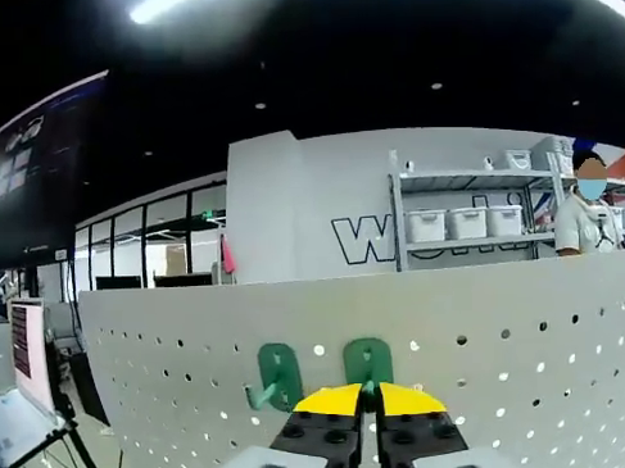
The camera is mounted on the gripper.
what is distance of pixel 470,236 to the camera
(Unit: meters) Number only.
1.869

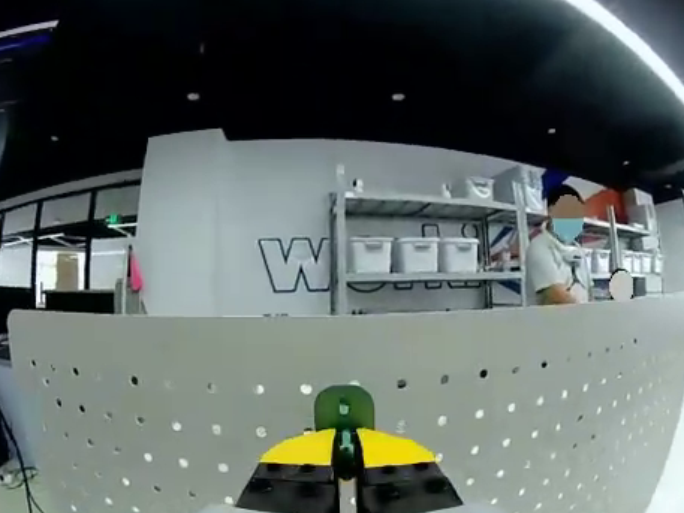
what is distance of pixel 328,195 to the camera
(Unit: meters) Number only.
2.801

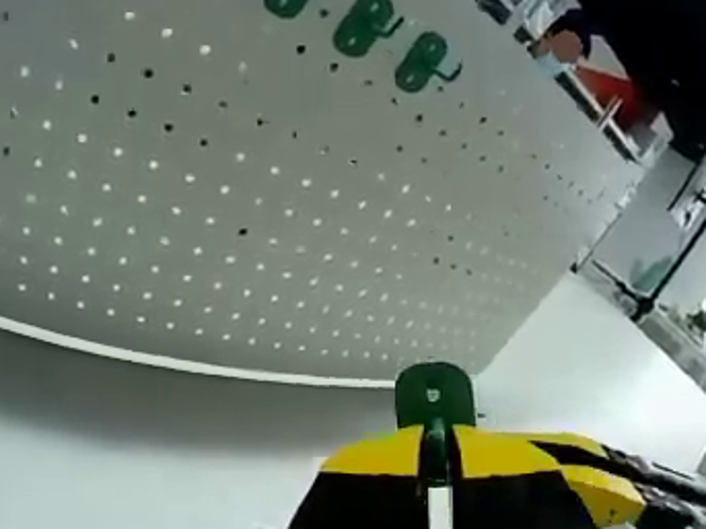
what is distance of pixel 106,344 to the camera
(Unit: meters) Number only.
0.322

